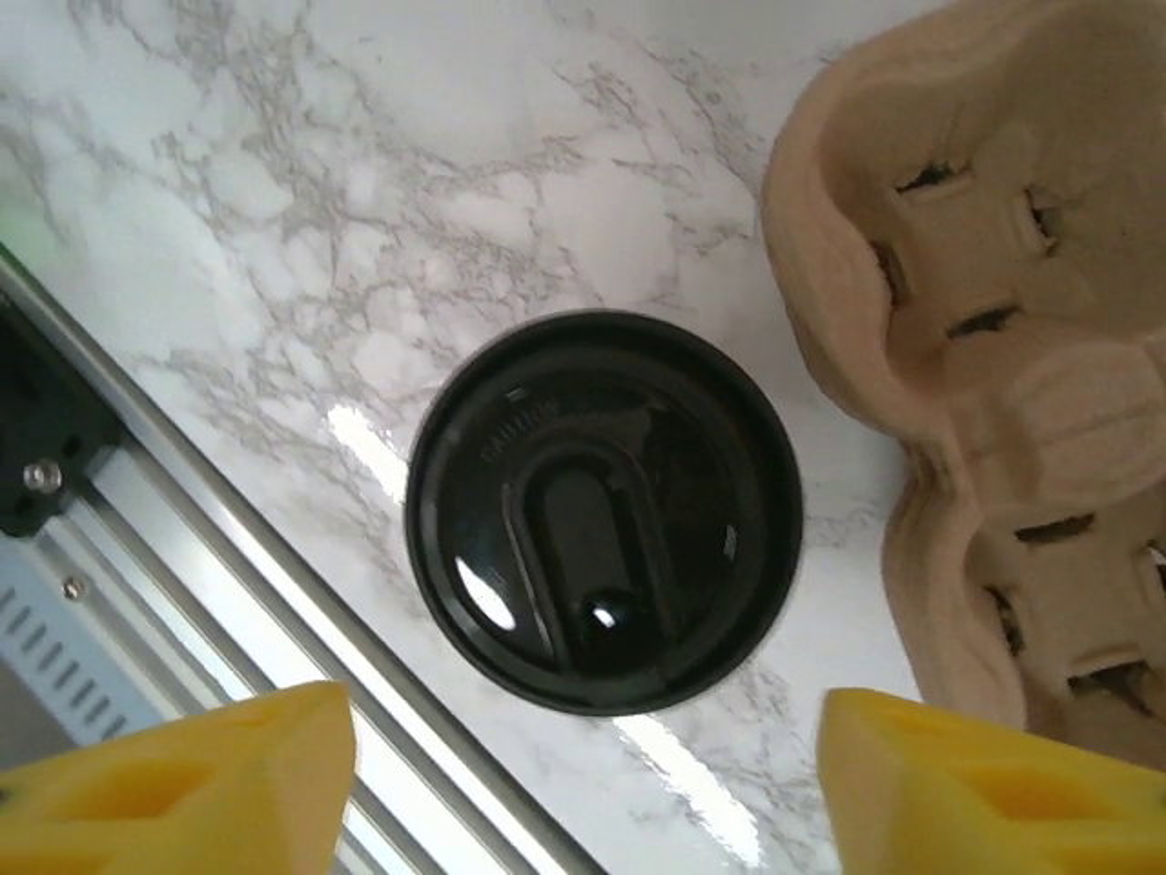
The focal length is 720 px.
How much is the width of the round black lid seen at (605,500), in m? 0.083 metres
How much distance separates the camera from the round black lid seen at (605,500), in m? 0.143 metres
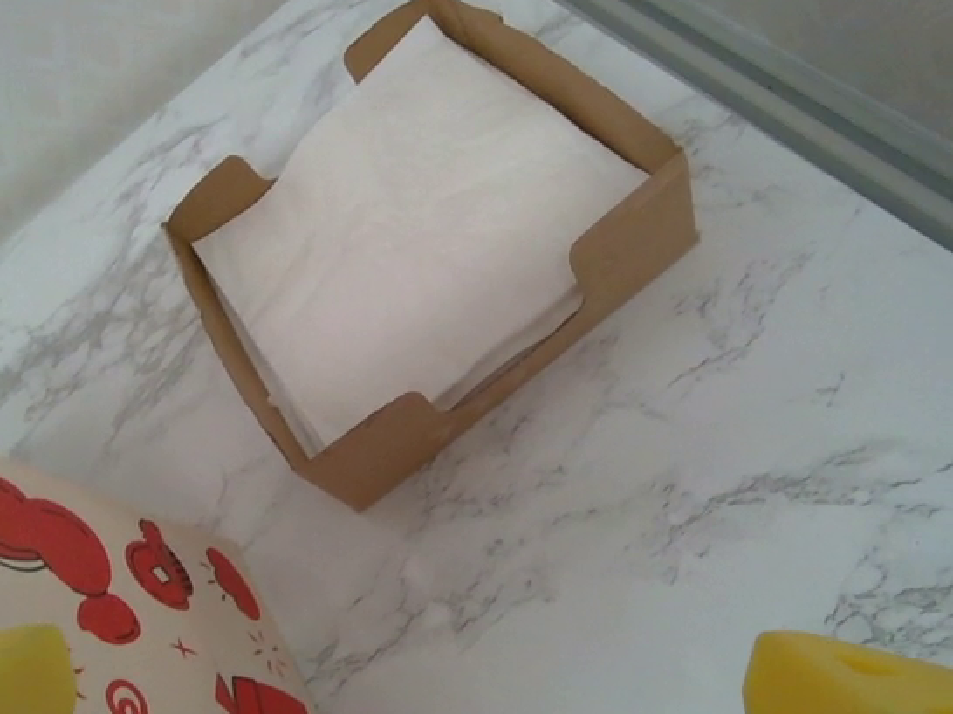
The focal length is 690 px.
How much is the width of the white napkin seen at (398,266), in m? 0.202 metres
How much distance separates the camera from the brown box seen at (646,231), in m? 0.288 metres
